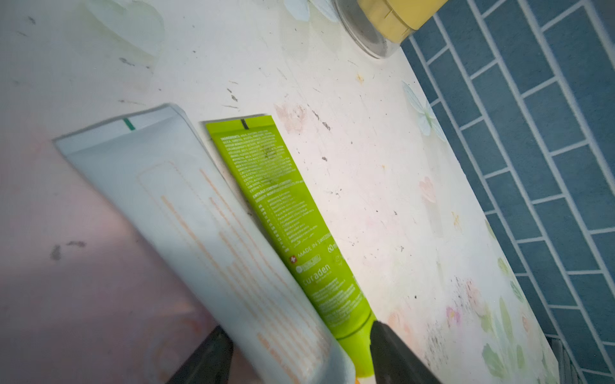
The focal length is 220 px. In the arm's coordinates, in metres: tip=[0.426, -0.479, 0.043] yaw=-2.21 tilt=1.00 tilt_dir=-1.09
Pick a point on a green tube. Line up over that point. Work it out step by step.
Green tube: at (248, 140)
Where the gripper would land: (302, 322)
Gap right in the picture ≈ -0.026 m
Gap up in the picture ≈ 0.092 m
Picture right, in the arm's axes = (cos(yaw), sin(yaw)) = (cos(-2.21), sin(-2.21)) = (-0.597, -0.803)
Picture up, in the arm's axes = (-sin(yaw), cos(yaw)) = (0.803, -0.597)
Move = gap right × picture right + gap up × picture up = -0.026 × (-0.597, -0.803) + 0.092 × (0.803, -0.597) = (0.089, -0.034) m
New position = tip + move = (0.426, -0.479) + (0.089, -0.034) = (0.515, -0.513) m
Distance to move = √(0.089² + (-0.034)²) = 0.095 m
Lined up to begin with (within 0.02 m)? 0.095 ≥ 0.02, so no
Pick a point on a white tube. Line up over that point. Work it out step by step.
White tube: at (142, 156)
Where the gripper would land: (302, 322)
Gap right in the picture ≈ -0.074 m
Gap up in the picture ≈ 0.064 m
Picture right, in the arm's axes = (cos(yaw), sin(yaw)) = (cos(-2.21), sin(-2.21)) = (-0.597, -0.803)
Picture up, in the arm's axes = (-sin(yaw), cos(yaw)) = (0.803, -0.597)
Move = gap right × picture right + gap up × picture up = -0.074 × (-0.597, -0.803) + 0.064 × (0.803, -0.597) = (0.096, 0.021) m
New position = tip + move = (0.426, -0.479) + (0.096, 0.021) = (0.522, -0.458) m
Distance to move = √(0.096² + 0.021²) = 0.098 m
Lined up to begin with (within 0.02 m)? 0.098 ≥ 0.02, so no
